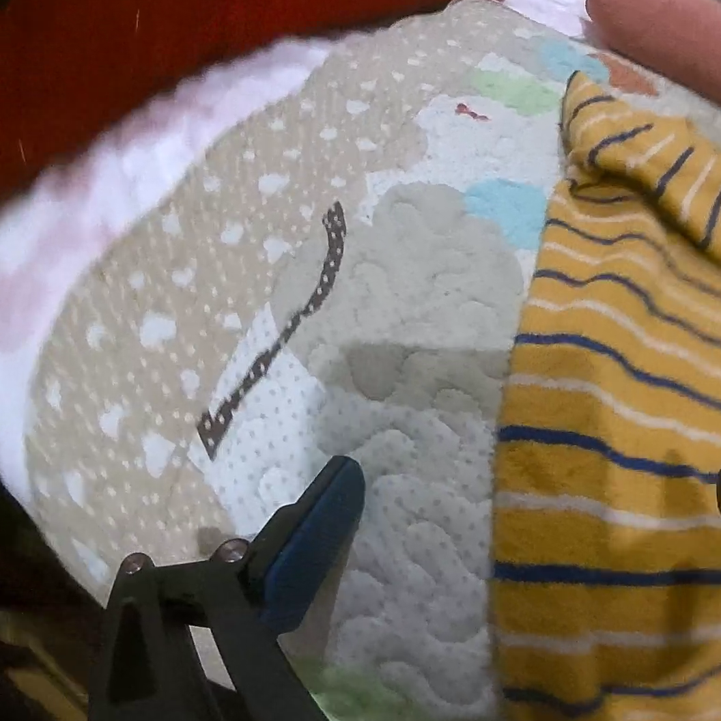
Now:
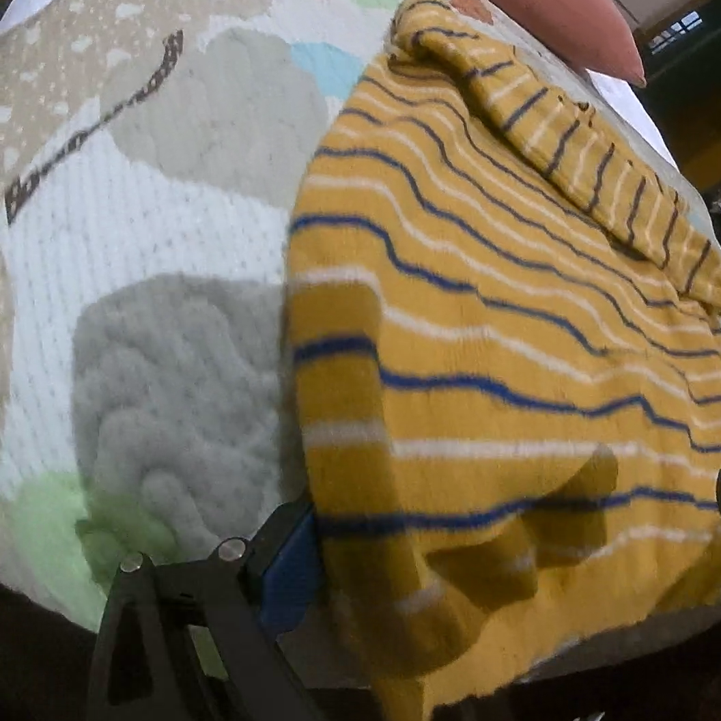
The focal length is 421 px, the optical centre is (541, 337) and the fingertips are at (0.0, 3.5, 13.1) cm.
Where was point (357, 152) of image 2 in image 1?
[560, 337]
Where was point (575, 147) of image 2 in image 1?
out of view
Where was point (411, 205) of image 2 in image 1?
[623, 386]
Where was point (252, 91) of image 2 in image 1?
[435, 265]
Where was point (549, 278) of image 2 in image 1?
out of view
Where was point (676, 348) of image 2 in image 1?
out of view
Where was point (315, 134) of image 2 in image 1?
[514, 308]
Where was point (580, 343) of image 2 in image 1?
out of view
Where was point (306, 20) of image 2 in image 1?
[470, 153]
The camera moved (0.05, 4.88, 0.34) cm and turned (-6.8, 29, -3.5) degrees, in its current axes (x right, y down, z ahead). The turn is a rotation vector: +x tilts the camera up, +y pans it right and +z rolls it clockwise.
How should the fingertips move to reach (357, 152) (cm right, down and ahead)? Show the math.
In image 1: (560, 337)
Lens distortion: too large to triangulate
Depth by eye ≈ 13.4 cm
Right of the camera ≈ -6.8 cm
Down from the camera ≈ -6.8 cm
Offset = (right, down, depth) - fingertips = (-6.8, -6.8, 13.4) - (0.0, 3.5, 13.1) = (-6.8, -10.3, 0.3) cm
Between the fingers? no
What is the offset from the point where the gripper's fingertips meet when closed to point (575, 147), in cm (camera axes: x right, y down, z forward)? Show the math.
In image 1: out of view, so can't triangulate
Depth by eye ≈ 30.6 cm
Right of the camera ≈ 2.7 cm
Down from the camera ≈ -14.9 cm
Offset = (right, down, depth) - fingertips = (2.7, -14.9, 30.6) - (0.0, 3.5, 13.1) = (2.7, -18.4, 17.5) cm
Between the fingers? no
